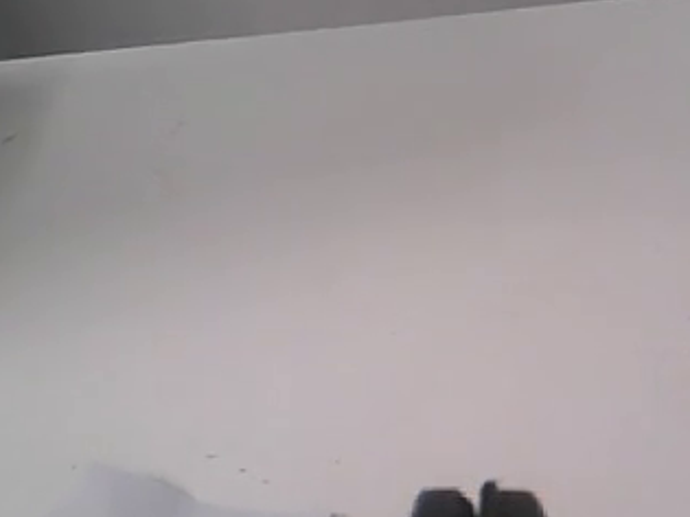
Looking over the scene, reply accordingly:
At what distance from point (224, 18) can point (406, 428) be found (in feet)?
2.54

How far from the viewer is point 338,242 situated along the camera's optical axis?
565 millimetres

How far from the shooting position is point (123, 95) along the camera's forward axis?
2.316 feet

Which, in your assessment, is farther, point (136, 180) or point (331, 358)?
point (136, 180)

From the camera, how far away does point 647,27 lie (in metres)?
0.68

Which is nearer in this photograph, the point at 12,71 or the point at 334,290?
the point at 334,290

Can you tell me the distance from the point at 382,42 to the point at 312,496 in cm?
36.4

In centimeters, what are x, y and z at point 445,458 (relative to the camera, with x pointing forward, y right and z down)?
(44.4, 4.2, 8.3)

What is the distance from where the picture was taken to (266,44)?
72.9 centimetres

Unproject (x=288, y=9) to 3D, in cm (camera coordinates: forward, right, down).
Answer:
(113.5, -5.7, -25.7)

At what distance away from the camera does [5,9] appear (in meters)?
1.17

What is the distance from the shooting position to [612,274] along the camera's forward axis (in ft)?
1.69

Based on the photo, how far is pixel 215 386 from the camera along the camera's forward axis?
0.50 meters

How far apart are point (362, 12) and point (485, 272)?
658 mm

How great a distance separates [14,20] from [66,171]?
0.58 metres

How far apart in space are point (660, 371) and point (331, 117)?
0.907ft

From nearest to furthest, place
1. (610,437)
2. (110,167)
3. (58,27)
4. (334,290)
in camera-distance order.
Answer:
(610,437) < (334,290) < (110,167) < (58,27)

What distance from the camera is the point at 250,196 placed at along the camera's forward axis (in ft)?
1.99

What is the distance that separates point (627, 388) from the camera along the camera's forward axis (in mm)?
458

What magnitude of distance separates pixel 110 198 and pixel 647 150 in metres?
0.30

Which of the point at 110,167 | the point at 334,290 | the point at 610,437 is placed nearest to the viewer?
the point at 610,437

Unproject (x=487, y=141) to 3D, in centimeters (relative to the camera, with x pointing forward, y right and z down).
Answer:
(61.6, 8.2, -6.8)

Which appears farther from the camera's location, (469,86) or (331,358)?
(469,86)
